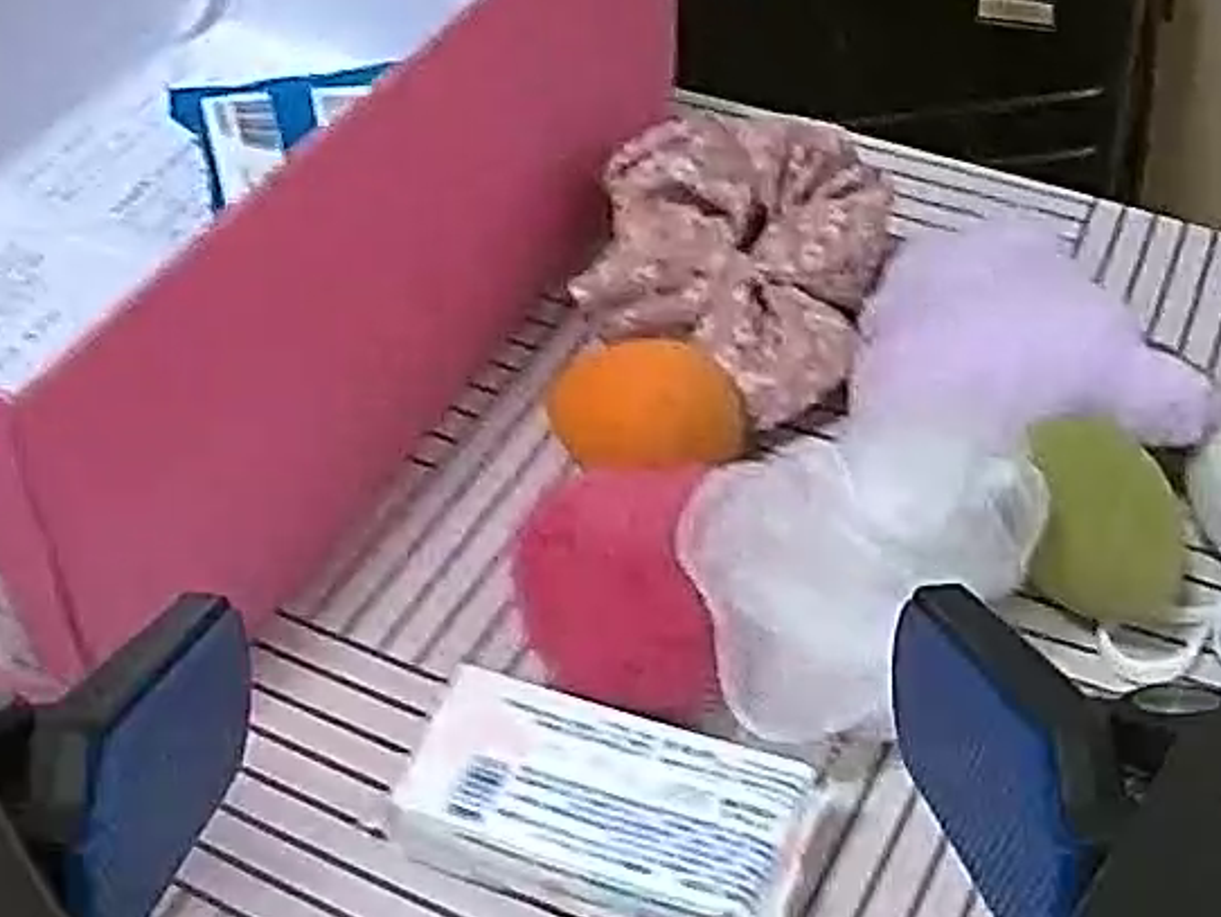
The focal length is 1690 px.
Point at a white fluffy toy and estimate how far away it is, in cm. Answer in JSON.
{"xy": [850, 541], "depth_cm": 33.5}
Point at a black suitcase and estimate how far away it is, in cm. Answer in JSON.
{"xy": [929, 23], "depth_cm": 103.0}
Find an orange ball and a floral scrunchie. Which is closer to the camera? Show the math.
Orange ball: pixel (647, 406), depth ≈ 40.0 cm
Floral scrunchie: pixel (749, 248), depth ≈ 46.3 cm
Comparison: 40.0 < 46.3
Closer to the camera: orange ball
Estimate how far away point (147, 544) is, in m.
0.336
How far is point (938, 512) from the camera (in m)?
0.336
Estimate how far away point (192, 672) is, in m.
0.119
